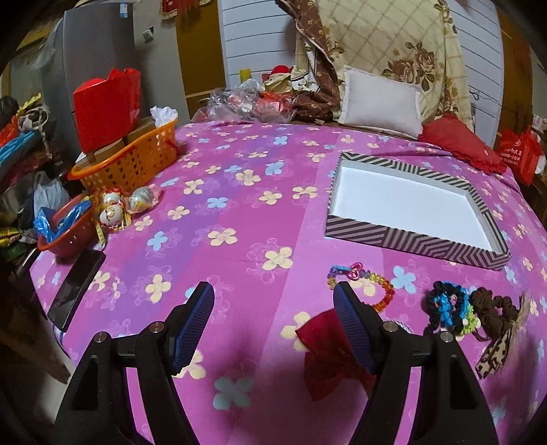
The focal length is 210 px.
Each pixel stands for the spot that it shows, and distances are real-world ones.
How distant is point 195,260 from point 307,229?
0.158m

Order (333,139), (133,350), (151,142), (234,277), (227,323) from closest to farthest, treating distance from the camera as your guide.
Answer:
(133,350) < (227,323) < (234,277) < (151,142) < (333,139)

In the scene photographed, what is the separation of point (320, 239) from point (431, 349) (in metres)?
0.223

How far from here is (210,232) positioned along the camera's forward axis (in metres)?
0.302

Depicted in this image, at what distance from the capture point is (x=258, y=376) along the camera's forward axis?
0.511 ft

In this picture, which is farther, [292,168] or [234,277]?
[292,168]

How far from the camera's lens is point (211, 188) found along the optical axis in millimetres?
382

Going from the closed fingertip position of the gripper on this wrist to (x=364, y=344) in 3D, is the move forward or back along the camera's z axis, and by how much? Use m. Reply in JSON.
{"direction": "back", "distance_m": 0.061}

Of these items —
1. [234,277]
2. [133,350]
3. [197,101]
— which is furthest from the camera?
[197,101]

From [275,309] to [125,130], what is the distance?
1.656 ft

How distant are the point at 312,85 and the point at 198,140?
2.026 ft

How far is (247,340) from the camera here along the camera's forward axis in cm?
18.3

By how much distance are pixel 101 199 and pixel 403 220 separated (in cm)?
56.1

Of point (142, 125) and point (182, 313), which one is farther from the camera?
point (142, 125)

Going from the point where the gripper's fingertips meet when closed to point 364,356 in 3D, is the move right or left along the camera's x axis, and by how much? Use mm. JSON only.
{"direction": "right", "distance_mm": 36}

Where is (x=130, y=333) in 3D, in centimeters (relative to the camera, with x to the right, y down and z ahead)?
(-16.8, 12.1, 18.2)

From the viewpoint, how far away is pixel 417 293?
0.652 ft

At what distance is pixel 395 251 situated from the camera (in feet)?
0.817

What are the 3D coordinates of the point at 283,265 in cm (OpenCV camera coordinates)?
(1.2, 4.3, 24.9)

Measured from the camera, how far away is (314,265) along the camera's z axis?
0.245 metres

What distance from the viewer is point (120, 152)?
0.330m

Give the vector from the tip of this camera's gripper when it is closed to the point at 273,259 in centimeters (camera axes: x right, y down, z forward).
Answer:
(0.0, 0.2, 12.7)

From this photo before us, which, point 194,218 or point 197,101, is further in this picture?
point 197,101

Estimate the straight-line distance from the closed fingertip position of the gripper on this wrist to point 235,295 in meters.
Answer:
0.107

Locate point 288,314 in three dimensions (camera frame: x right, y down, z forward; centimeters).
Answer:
(1.5, 8.6, 20.2)

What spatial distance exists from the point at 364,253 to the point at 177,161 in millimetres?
533

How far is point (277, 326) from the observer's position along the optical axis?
19.3 centimetres
